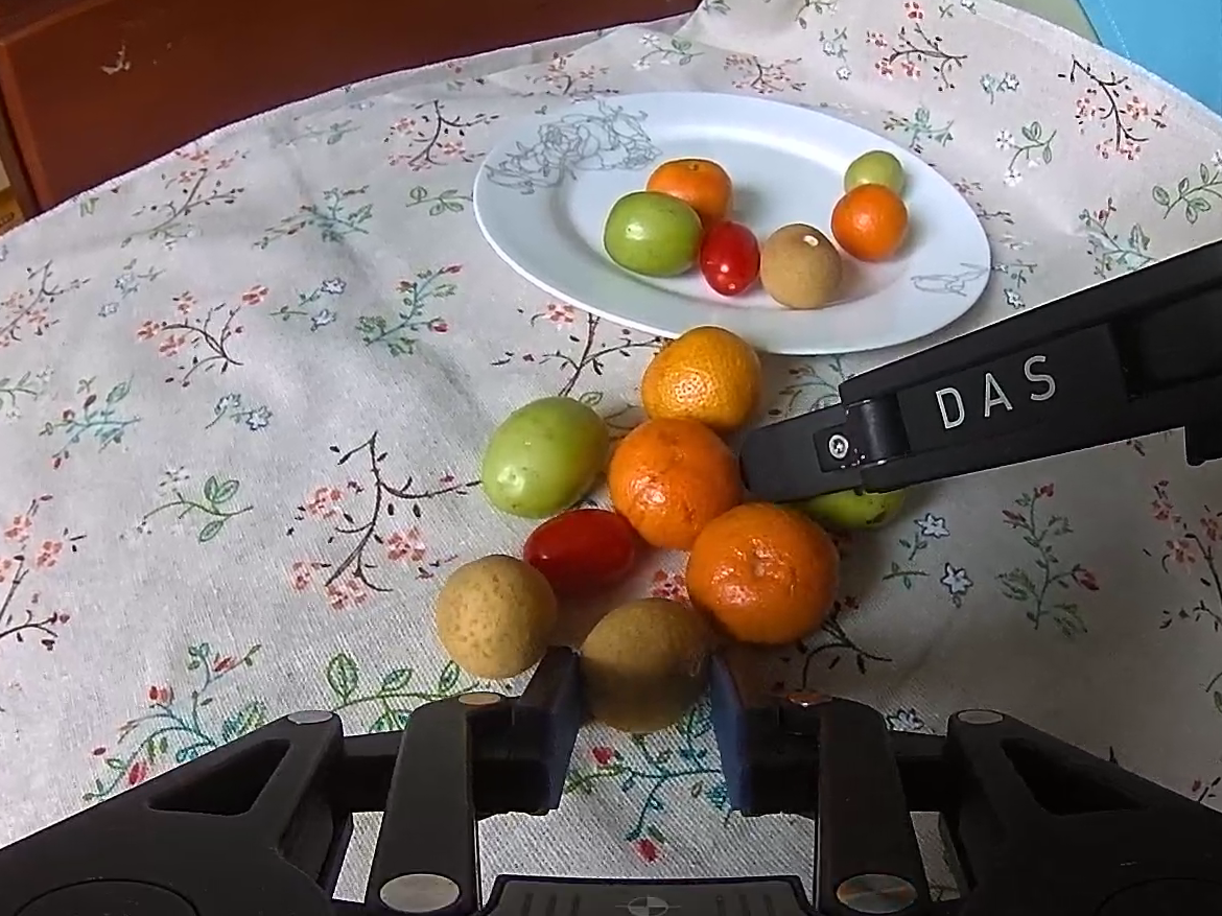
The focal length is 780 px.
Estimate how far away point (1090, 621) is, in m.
0.183
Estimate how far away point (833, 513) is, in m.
0.192
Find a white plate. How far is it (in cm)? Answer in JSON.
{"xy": [546, 188], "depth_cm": 29.2}
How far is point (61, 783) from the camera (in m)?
0.135
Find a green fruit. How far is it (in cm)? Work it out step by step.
Pixel: (546, 456)
Opposite edges: (496, 506), (592, 409)
Span in the image = sqrt((592 - 496)**2 + (506 - 409)**2) = 136 px
True span ~ 3.5 cm
Depth = focal length * true span / span in the image = 780 * 3.5 / 136 = 20.1 cm
